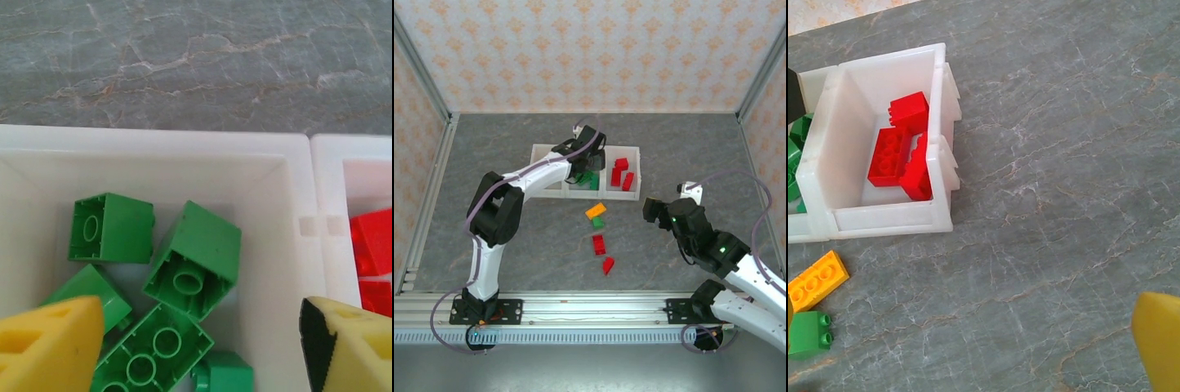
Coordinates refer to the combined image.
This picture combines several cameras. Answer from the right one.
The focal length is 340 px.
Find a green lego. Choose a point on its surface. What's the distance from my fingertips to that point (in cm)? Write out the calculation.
Where the fingertips would meet: pixel (963, 308), depth ~ 9.3 cm
Green lego: pixel (808, 332), depth ~ 28.1 cm
Ahead = object depth - fingertip depth = 28.1 - 9.3 = 18.8 cm
Right of the fingertips ~ -12.9 cm
Down from the fingertips ~ 9.2 cm
Distance = sqrt(ahead**2 + right**2 + down**2) = sqrt(18.8**2 + (-12.9)**2 + 9.2**2) = 24.6 cm
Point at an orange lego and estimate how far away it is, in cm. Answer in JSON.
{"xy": [816, 280], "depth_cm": 31.2}
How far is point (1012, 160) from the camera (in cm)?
34.1
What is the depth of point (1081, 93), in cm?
36.2
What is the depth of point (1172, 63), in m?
0.352
